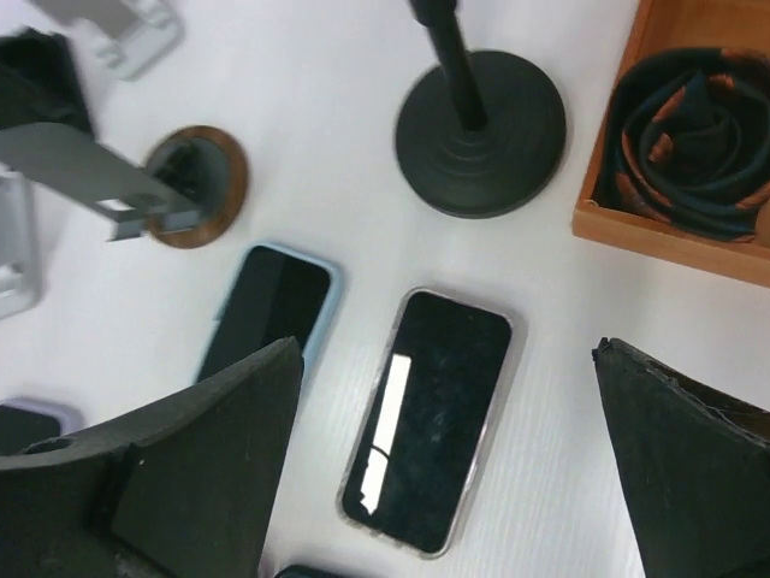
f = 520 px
Along the camera's viewing axis, the round wood-based stand seen at x=220, y=195 is 362 mm out.
To center on the black phone stand seen at x=483, y=114, the arm must translate right.
Lining my fingers up with the round wood-based stand seen at x=220, y=195 takes a sideways move of 161 mm to the left.
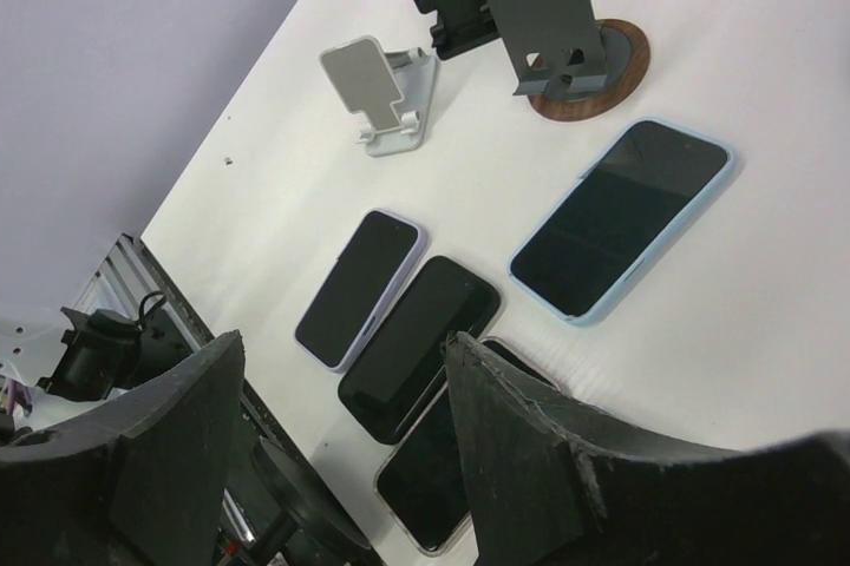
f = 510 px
Along the camera's viewing axis, the round wooden-based stand seen at x=566, y=106 is 404 mm out.
To center on the round wooden-based stand seen at x=566, y=106, the arm must translate right.
Lining my fingers up with the phone seen at x=659, y=173 takes a sideways move of 212 mm to the right.
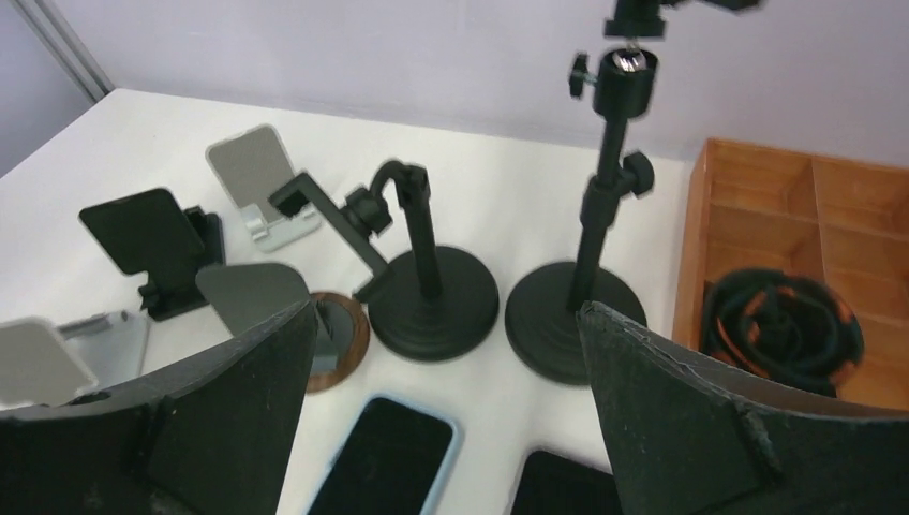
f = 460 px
Along the camera's viewing axis, the light-blue case seen at x=452, y=450 is 317 mm out.
To center on the black phone stand seen at x=159, y=240, the arm must translate left.
Lining my fingers up with the light-blue case seen at x=452, y=450 takes a sideways move of 2 mm to the right.
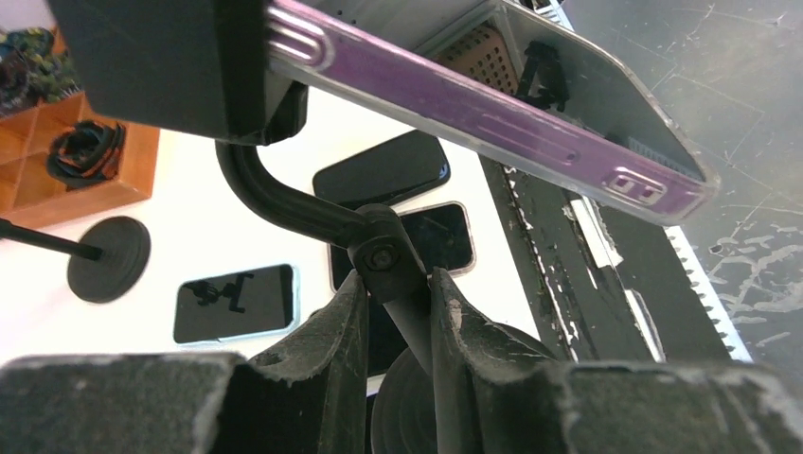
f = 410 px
Along the camera's viewing axis, the black phone seen at x=436, y=226 is 415 mm out.
To center on the black phone seen at x=436, y=226, the arm must translate right.
